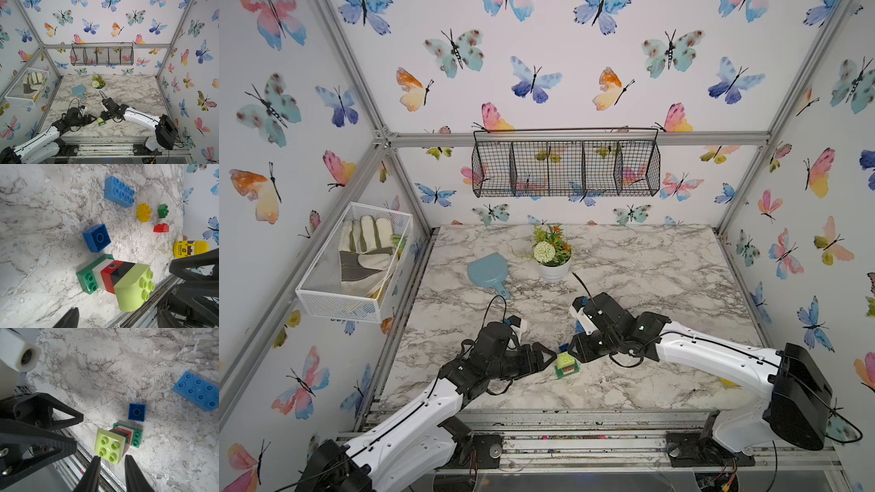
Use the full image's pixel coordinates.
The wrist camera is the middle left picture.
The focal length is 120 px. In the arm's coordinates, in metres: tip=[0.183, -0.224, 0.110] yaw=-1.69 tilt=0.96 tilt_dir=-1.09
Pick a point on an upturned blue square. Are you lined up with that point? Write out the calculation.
Upturned blue square: pixel (96, 238)
Going straight down, the gripper lands at: (61, 287)
Gap right in the picture ≈ 0.042 m
Gap up in the picture ≈ 0.064 m
Picture right, in the arm's axes = (cos(yaw), sin(yaw)) = (cos(-1.69), sin(-1.69)) = (-0.119, -0.993)
Picture up, in the arm's axes = (-sin(yaw), cos(yaw)) = (0.993, -0.119)
Move = gap right × picture right + gap up × picture up = 0.042 × (-0.119, -0.993) + 0.064 × (0.993, -0.119) = (0.059, -0.049) m
Target = tip + move = (0.183, -0.224) + (0.059, -0.049) = (0.242, -0.273) m
Length of the move = √(0.059² + (-0.049)²) = 0.077 m
Lined up (within 0.02 m)? 0.077 ≥ 0.02, so no
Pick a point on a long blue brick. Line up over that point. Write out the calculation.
Long blue brick: pixel (119, 191)
Going straight down, the gripper lands at: (61, 287)
Gap right in the picture ≈ 0.093 m
Gap up in the picture ≈ 0.148 m
Picture right, in the arm's axes = (cos(yaw), sin(yaw)) = (cos(-1.69), sin(-1.69)) = (-0.119, -0.993)
Picture up, in the arm's axes = (-sin(yaw), cos(yaw)) = (0.993, -0.119)
Move = gap right × picture right + gap up × picture up = 0.093 × (-0.119, -0.993) + 0.148 × (0.993, -0.119) = (0.136, -0.110) m
Target = tip + move = (0.183, -0.224) + (0.136, -0.110) = (0.319, -0.334) m
Length of the move = √(0.136² + (-0.110)²) = 0.175 m
Already lined up (within 0.02 m)? 0.175 ≥ 0.02, so no
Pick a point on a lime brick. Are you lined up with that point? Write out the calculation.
Lime brick: pixel (131, 287)
Going straight down, the gripper lands at: (61, 287)
Gap right in the picture ≈ 0.025 m
Gap up in the picture ≈ 0.013 m
Picture right, in the arm's axes = (cos(yaw), sin(yaw)) = (cos(-1.69), sin(-1.69)) = (-0.119, -0.993)
Picture up, in the arm's axes = (-sin(yaw), cos(yaw)) = (0.993, -0.119)
Move = gap right × picture right + gap up × picture up = 0.025 × (-0.119, -0.993) + 0.013 × (0.993, -0.119) = (0.010, -0.026) m
Target = tip + move = (0.183, -0.224) + (0.010, -0.026) = (0.193, -0.250) m
Length of the move = √(0.010² + (-0.026)²) = 0.028 m
Lined up (within 0.02 m)? 0.028 ≥ 0.02, so no
